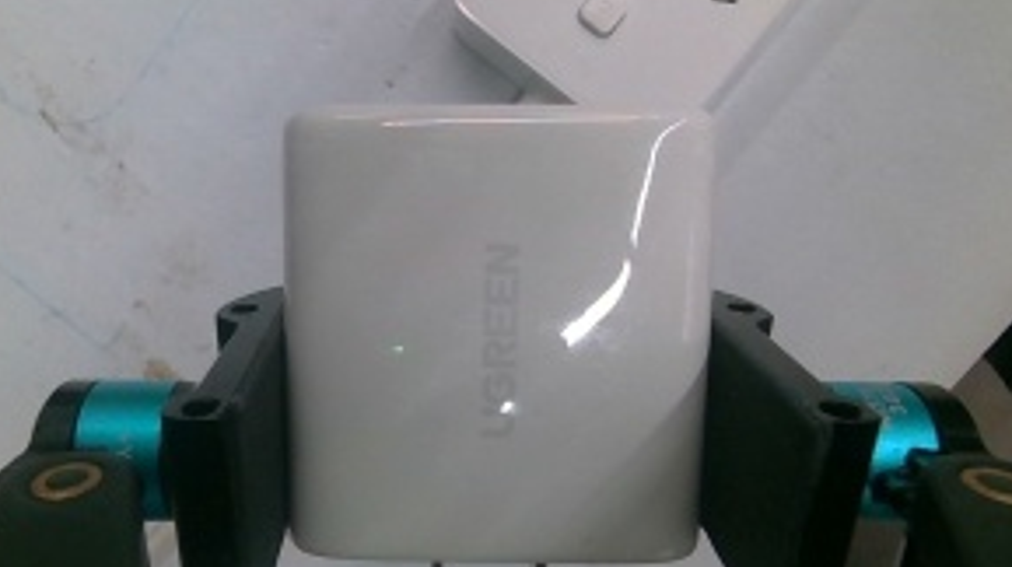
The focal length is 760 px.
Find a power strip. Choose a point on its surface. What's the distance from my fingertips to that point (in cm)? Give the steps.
Where the fingertips would meet: pixel (485, 379), depth ~ 11.2 cm
Power strip: pixel (621, 8), depth ~ 23.4 cm
Ahead = object depth - fingertip depth = 23.4 - 11.2 = 12.2 cm
Right of the fingertips ~ 5.4 cm
Down from the fingertips ~ -10.7 cm
Straight-line distance = sqrt(ahead**2 + right**2 + down**2) = sqrt(12.2**2 + 5.4**2 + (-10.7)**2) = 17.1 cm
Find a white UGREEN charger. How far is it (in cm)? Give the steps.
Position in the image: (502, 225)
Edges: (497, 110), (497, 561)
Apparent span = 561 - 110 = 451 px
Physical span ~ 5.4 cm
Distance from the camera = focal length * physical span / apparent span = 760 * 5.4 / 451 = 9.1 cm
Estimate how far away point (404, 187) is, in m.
0.089
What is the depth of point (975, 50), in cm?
25.4
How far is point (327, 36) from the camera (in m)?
0.273
